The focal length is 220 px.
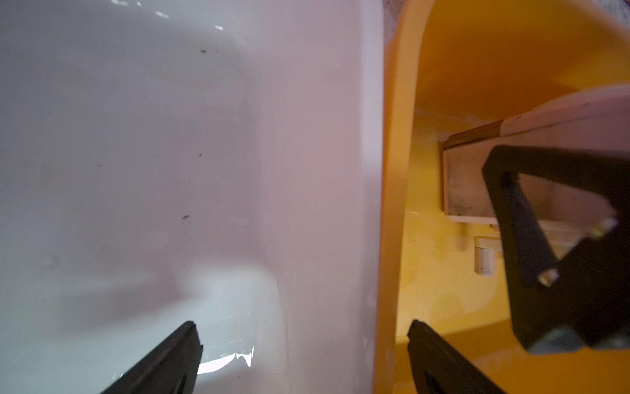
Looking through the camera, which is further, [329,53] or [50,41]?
[329,53]

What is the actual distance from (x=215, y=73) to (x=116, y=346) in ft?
0.428

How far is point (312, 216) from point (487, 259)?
155 mm

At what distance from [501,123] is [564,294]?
9.2 cm

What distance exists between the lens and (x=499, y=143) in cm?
13.1

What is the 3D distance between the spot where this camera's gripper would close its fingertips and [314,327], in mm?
49

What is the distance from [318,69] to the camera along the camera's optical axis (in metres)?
0.128

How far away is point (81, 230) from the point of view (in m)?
0.095

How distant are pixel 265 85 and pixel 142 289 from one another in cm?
11.4

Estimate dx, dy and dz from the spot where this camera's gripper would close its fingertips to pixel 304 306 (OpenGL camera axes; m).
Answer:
(-0.001, -0.008, -0.040)

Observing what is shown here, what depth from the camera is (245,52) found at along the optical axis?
0.373ft

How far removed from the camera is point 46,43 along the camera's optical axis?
88 mm

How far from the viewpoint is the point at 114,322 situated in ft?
0.332

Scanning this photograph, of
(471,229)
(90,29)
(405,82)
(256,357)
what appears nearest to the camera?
(405,82)

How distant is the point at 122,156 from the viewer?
9.8 centimetres

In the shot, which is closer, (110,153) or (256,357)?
(110,153)

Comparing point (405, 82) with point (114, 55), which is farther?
point (114, 55)

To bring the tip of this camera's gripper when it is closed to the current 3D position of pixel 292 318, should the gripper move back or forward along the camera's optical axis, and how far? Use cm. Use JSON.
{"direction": "forward", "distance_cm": 3.7}

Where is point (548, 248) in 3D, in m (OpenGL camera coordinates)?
(0.106, -0.018, -0.096)

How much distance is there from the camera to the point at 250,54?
115 mm

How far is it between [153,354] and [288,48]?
143 millimetres

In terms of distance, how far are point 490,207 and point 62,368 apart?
0.779 ft

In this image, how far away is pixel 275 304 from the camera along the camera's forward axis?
12.8 centimetres

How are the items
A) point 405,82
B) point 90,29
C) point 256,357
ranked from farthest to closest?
point 256,357 → point 90,29 → point 405,82

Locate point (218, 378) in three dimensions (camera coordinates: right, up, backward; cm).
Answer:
(-4.8, -8.9, -12.0)

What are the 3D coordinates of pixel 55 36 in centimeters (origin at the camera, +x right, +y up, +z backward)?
(-10.1, 6.3, -8.8)

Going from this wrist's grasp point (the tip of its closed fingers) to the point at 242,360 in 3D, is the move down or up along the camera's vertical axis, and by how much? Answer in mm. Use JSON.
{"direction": "down", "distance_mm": 32}
